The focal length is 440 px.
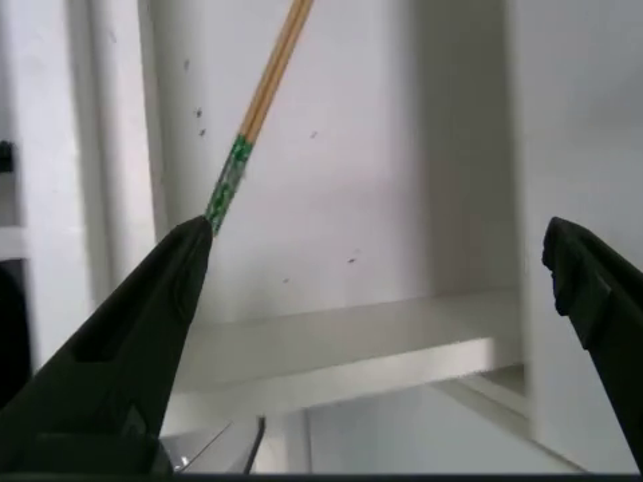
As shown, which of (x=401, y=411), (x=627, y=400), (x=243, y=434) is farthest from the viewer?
(x=243, y=434)

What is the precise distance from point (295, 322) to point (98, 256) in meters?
0.18

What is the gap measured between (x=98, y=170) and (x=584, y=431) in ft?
0.72

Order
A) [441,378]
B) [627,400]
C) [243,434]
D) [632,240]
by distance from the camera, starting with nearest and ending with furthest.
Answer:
[627,400] < [632,240] < [441,378] < [243,434]

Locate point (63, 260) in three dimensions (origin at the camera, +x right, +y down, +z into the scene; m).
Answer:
(-0.085, 0.006, 0.149)

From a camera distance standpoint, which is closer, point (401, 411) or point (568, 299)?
point (568, 299)

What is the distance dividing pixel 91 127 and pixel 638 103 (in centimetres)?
19.6

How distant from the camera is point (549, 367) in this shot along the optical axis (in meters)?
0.19

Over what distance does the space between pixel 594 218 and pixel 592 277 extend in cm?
8.6

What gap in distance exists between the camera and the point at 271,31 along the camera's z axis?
1.110 ft

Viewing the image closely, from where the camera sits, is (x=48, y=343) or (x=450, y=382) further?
(x=450, y=382)

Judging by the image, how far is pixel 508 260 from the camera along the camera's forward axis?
1.309ft

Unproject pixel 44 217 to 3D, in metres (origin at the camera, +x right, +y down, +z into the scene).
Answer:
(-0.091, -0.008, 0.148)

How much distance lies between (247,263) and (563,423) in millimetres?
236

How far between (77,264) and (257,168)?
0.672 feet

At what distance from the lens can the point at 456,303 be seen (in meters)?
0.35

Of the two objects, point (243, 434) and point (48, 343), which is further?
point (243, 434)

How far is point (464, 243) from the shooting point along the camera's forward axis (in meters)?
0.39

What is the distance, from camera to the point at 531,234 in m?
0.20

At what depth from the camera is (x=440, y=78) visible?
37.9 cm

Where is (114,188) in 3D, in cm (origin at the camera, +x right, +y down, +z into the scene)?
(-8.1, -2.1, 17.5)

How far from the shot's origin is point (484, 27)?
0.38 m

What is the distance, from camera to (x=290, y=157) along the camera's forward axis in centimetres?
34.8
